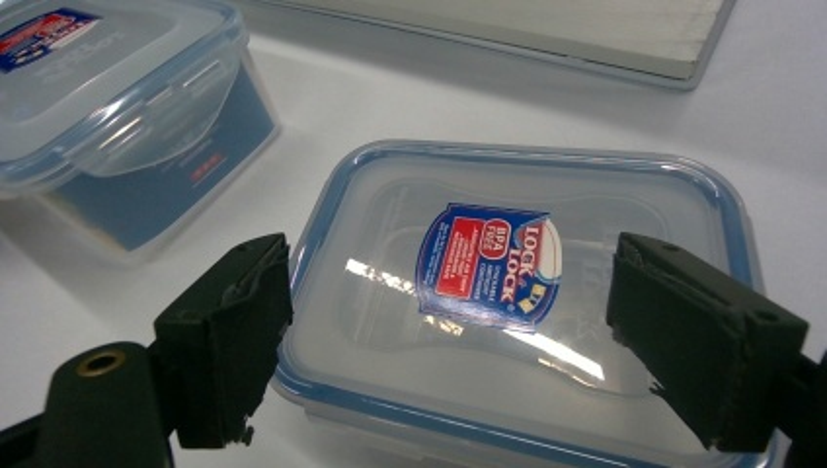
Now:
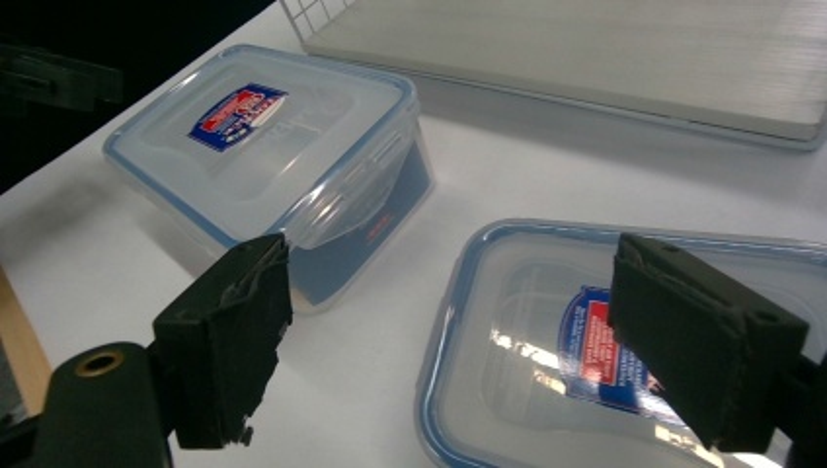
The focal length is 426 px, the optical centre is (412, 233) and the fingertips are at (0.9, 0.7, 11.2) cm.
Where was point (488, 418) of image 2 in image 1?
[341, 343]
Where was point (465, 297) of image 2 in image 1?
[327, 225]
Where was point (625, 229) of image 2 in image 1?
[502, 147]
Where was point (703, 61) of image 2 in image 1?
[596, 1]
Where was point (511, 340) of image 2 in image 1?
[370, 263]
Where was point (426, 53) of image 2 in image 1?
out of view
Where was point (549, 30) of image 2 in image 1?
out of view
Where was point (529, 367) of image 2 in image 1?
[385, 288]
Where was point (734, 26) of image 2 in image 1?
out of view
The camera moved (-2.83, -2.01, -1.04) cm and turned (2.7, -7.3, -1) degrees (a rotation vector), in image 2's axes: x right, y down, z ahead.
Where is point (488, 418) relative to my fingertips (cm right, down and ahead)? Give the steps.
Match in image 1: (341, 343)
Lens distortion: small
Corrected for the turn = (341, 343) rotated by (-2.7, 7.3, 1) degrees = (393, 362)
Disparity in x = 393 − 488 = -95 px
Pixels from centre = 393 − 412 = -19 px
Depth = (focal length × move right − pixels from centre × move ahead) / disparity = (426 × (-2.83) − (-19) × (-1.04)) / (-95) = (-1205.58 − 19.76) / (-95) = -1225.34 / (-95) = 12.9 cm
Right of the camera = (x − centre x) × depth / focal length = (488 − 412) × 12.9 / 426 = 2.3 cm
Down from the camera = (y − centre y) × depth / focal length = (418 − 233) × 12.9 / 426 = 5.6 cm
From the fingertips = (right, down, depth) − fingertips = (2.3, 5.6, 12.9) − (0.9, 0.7, 11.2) = (1.4, 4.9, 1.7) cm
If I closed now, would that point be between the fingertips? no
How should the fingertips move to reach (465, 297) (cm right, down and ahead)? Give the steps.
Match in image 1: (327, 225)
Lens distortion: small
Corrected for the turn = (327, 225) rotated by (-2.7, 7.3, 1) degrees = (382, 244)
Disparity in x = 382 − 465 = -83 px
Pixels from centre = 382 − 412 = -30 px
Depth = (focal length × move right − pixels from centre × move ahead) / disparity = (426 × (-2.83) − (-30) × (-1.04)) / (-83) = (-1205.58 − 31.2) / (-83) = -1236.78 / (-83) = 14.9 cm
Right of the camera = (x − centre x) × depth / focal length = (465 − 412) × 14.9 / 426 = 1.9 cm
Down from the camera = (y − centre y) × depth / focal length = (297 − 233) × 14.9 / 426 = 2.2 cm
From the fingertips = (right, down, depth) − fingertips = (1.9, 2.2, 14.9) − (0.9, 0.7, 11.2) = (1.0, 1.5, 3.7) cm
If I closed now, would that point be between the fingertips? no
